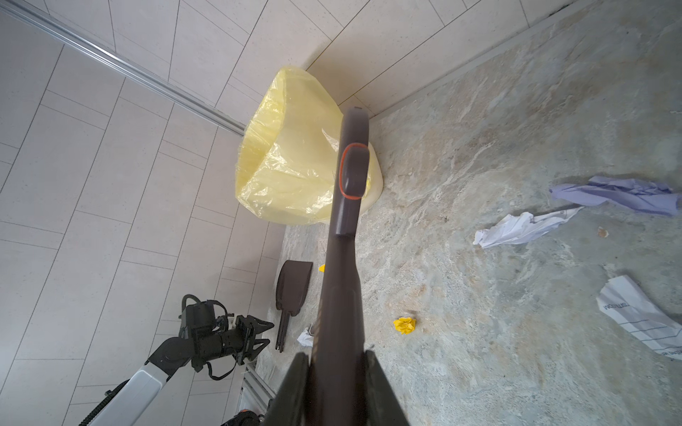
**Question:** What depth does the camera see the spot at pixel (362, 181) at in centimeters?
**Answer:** ~11.9 cm

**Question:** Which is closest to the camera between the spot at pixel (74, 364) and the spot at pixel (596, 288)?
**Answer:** the spot at pixel (596, 288)

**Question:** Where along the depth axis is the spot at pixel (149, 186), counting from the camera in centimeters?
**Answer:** ~69.9 cm

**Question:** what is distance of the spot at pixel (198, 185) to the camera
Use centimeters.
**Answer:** ~77.2 cm

